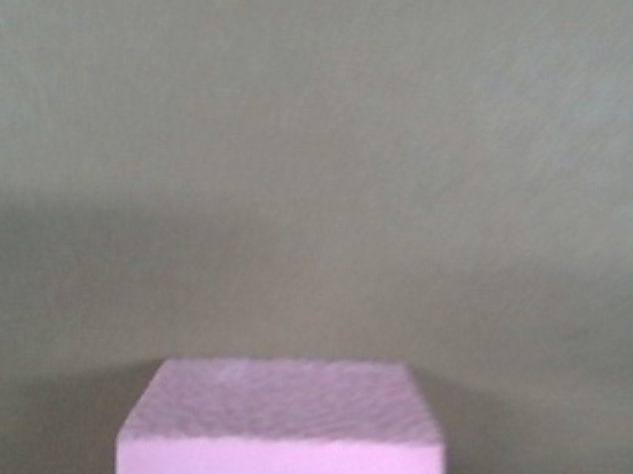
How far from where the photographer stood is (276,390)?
0.168 meters

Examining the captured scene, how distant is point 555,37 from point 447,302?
72 mm

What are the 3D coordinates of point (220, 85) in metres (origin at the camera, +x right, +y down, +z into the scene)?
(-0.023, -0.036, 0.190)

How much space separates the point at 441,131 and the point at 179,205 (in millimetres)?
66

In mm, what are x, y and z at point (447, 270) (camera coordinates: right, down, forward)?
(33, 8, 194)

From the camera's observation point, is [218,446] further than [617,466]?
No

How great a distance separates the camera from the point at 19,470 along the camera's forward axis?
196mm

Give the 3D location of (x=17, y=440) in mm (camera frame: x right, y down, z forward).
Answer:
(-73, 50, 196)

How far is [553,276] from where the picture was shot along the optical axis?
0.195m

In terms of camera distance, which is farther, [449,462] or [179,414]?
[449,462]

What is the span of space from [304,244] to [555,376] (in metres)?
0.073

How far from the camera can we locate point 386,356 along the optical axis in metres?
0.195

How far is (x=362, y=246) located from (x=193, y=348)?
0.160 feet

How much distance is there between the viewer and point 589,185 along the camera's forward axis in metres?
0.193

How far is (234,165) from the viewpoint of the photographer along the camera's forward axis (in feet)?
0.628

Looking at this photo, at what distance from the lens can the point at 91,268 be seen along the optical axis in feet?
0.633

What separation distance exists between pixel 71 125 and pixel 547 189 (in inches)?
4.61

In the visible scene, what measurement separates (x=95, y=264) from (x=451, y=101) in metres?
0.095

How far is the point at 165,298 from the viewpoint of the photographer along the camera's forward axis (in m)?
0.194

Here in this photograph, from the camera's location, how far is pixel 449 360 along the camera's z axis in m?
0.196

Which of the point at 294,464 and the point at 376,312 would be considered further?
the point at 376,312
